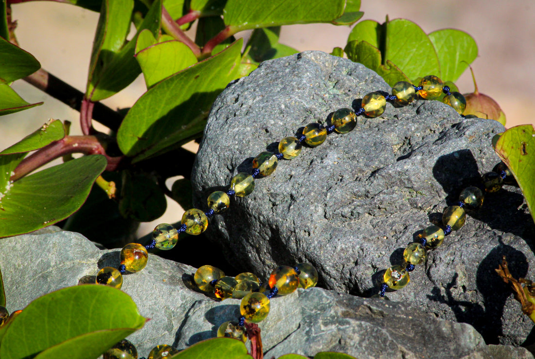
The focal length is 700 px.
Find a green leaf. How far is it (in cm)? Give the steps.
Pixel: (177, 106)
Edge pixels: (123, 152), (241, 43)
Size in the image = sqrt((241 - 123)^2 + (152 - 43)^2) = 161 px
Actual size ≈ 6.3 cm
Distance = focal length * actual size / size in the image = 700 * 6.3 / 161 = 27.4 cm
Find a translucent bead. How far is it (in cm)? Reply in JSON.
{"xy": [284, 279], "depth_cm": 22.4}
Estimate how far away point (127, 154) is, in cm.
28.4
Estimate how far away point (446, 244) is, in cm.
23.8
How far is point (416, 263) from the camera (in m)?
0.236
